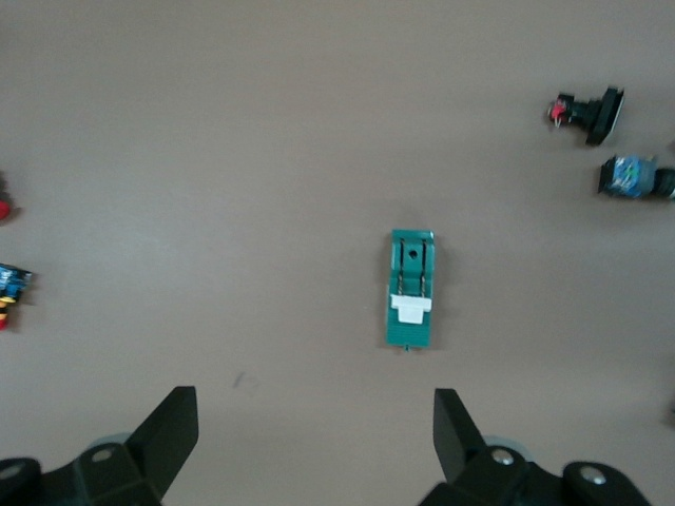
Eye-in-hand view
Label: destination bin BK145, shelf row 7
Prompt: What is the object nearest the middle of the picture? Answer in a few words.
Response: A teal rectangular part with a white piece

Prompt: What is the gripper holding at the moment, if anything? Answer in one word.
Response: Nothing

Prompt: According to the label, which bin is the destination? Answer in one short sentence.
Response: The destination bin is BK145.

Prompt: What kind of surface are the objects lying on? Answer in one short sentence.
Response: They are lying on a plain, smooth greyish-beige surface.

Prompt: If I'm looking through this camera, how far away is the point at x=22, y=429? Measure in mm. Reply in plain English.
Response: The camera is 465 millimetres from the point at x=22, y=429.

